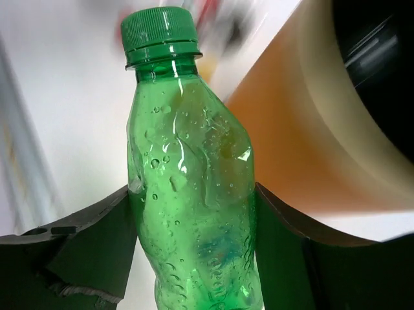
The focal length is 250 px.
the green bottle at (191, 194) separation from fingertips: 50 mm
